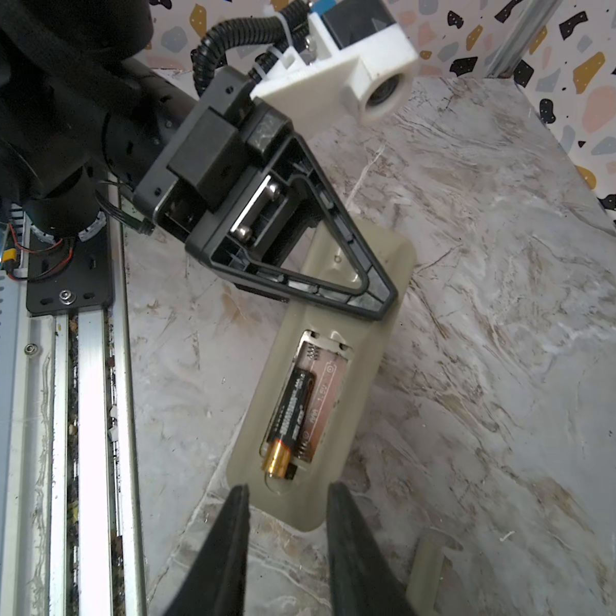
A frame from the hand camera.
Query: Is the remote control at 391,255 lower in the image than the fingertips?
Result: no
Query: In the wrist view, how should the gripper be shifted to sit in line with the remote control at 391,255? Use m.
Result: 0.048 metres right / 0.035 metres up
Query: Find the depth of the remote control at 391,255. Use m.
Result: approx. 0.156 metres
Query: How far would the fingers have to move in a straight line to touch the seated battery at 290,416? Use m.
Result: approx. 0.055 metres
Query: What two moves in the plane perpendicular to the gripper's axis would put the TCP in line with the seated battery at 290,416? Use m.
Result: 0.002 metres right / 0.020 metres down
